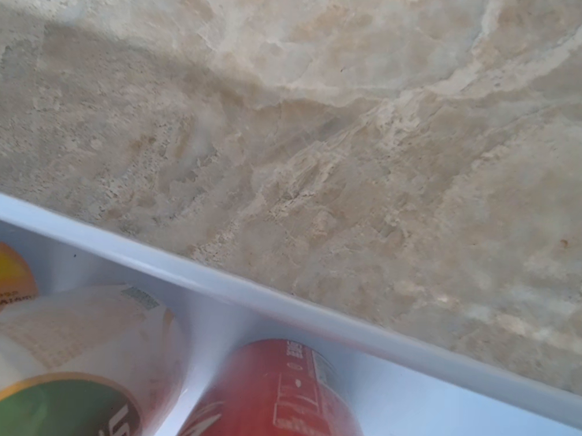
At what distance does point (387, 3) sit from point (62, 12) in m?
0.152

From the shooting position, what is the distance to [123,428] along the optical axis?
10.1 cm

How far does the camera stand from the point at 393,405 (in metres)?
0.170

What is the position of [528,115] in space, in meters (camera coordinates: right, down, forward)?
(0.100, -0.040, 0.179)

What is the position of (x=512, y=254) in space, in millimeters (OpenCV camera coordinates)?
(95, 16, 175)

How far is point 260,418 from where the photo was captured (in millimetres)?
87

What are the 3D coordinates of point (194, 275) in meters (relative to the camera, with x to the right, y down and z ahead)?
(-0.025, 0.014, 0.096)

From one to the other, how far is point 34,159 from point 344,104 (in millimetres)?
150

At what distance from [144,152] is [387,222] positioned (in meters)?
0.116

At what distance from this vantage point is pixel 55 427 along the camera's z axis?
0.257ft

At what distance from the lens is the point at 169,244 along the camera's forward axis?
0.590 feet

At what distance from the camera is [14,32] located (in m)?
0.188

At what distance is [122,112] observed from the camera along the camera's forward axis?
0.184 meters

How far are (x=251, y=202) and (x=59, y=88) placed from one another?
0.349 feet

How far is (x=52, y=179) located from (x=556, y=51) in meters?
0.232

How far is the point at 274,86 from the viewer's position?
18.3 centimetres

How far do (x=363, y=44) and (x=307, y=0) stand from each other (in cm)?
3.1

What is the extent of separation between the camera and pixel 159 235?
18.0cm
